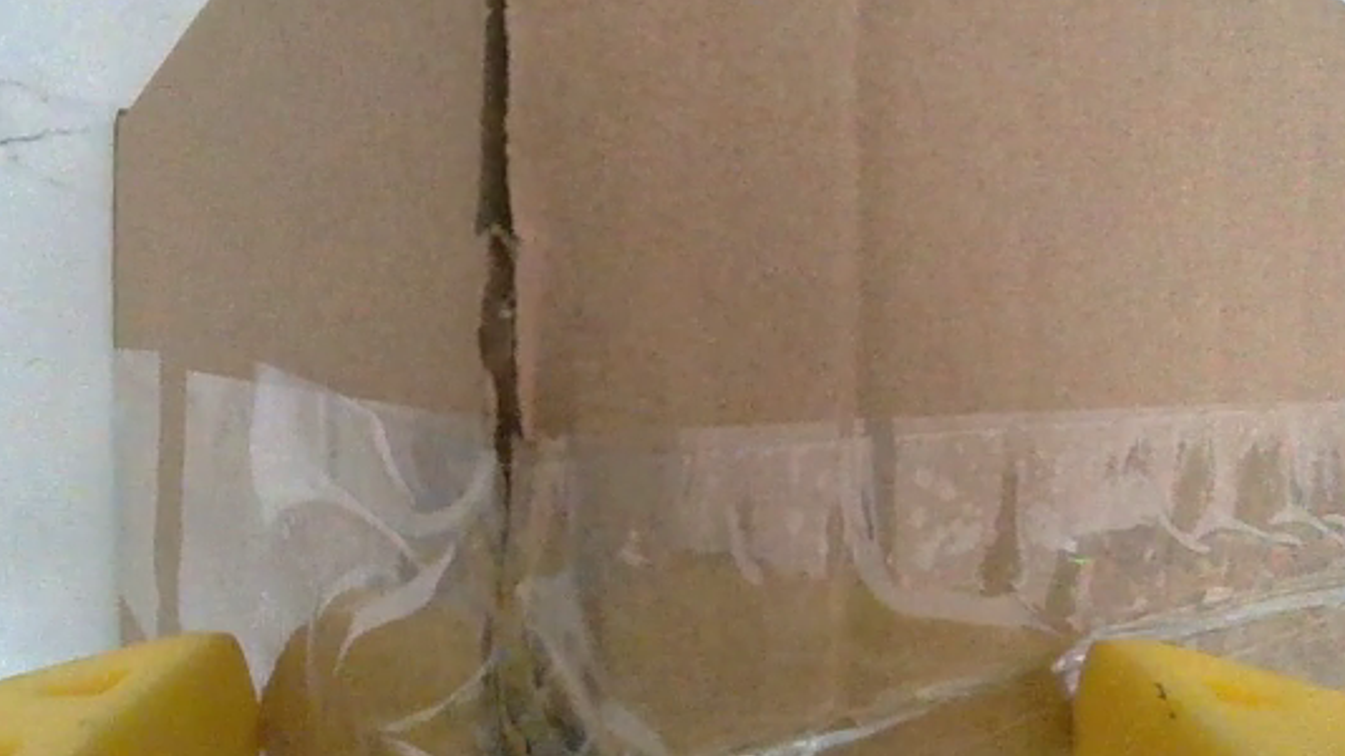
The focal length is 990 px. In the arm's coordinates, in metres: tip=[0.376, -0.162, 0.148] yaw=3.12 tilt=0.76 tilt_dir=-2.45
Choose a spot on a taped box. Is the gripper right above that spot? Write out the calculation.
Taped box: at (756, 268)
Going straight down, the gripper lands at: (658, 691)
Offset right in the image ~ -0.012 m (as if seen from straight overhead; perspective puts the point's pixel right of the landing spot)
Offset up in the image ~ 0.039 m
Image right, in the arm's axes = (cos(yaw), sin(yaw)) = (cos(3.12), sin(3.12)) = (-1.000, 0.022)
Image up, in the arm's axes = (-sin(yaw), cos(yaw)) = (-0.022, -1.000)
Move = offset right * image right + offset up * image up = -0.012 * (-1.000, 0.022) + 0.039 * (-0.022, -1.000) = (0.011, -0.039) m
Target = tip + move = (0.376, -0.162) + (0.011, -0.039) = (0.387, -0.201) m
Distance to move = sqrt(0.011**2 + (-0.039)**2) = 0.041 m
Lined up (within 0.02 m)? 0.041 >= 0.02, so no
